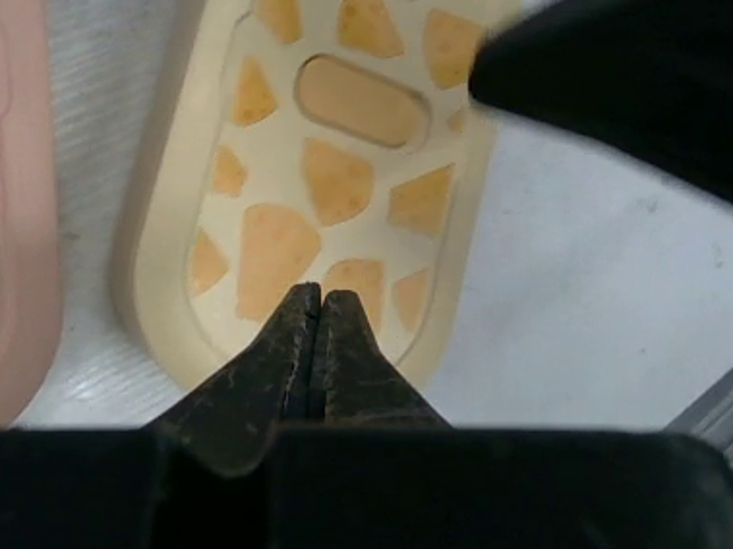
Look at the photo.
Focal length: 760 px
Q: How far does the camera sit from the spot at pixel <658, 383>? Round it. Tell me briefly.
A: Looking through the camera, the spot at pixel <658, 383> is about 0.37 metres away.
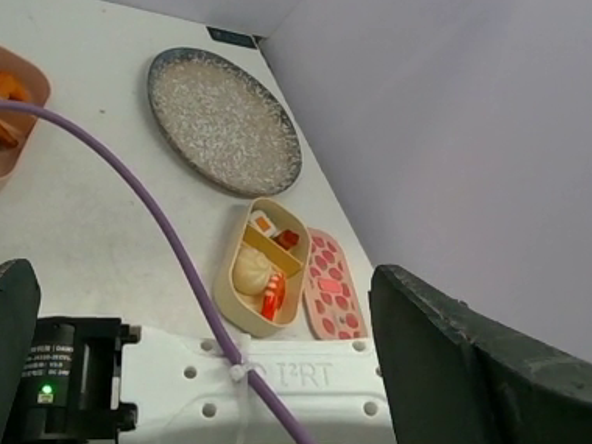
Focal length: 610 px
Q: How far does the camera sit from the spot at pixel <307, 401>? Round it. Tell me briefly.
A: Looking through the camera, the spot at pixel <307, 401> is about 0.32 metres away.
